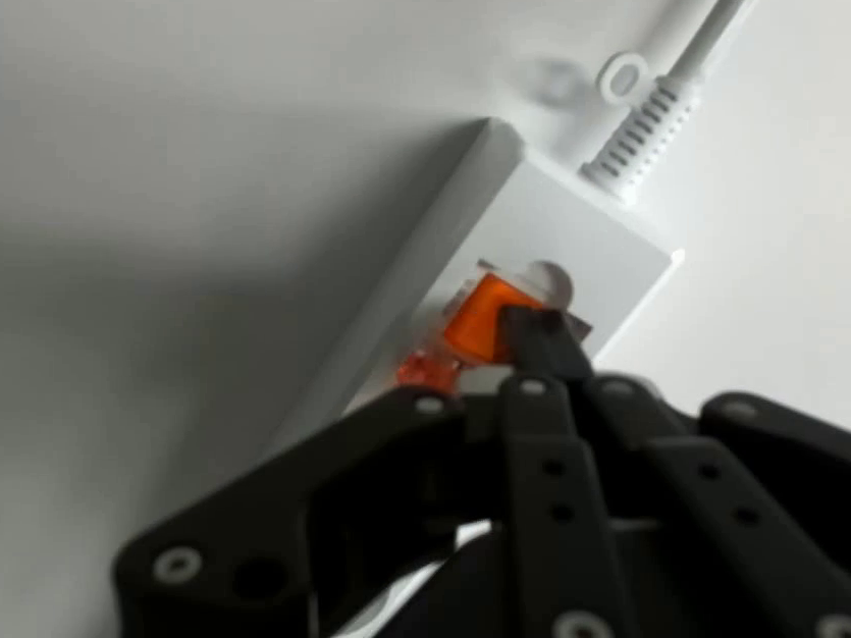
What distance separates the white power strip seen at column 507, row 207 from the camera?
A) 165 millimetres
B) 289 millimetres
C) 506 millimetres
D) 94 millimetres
A
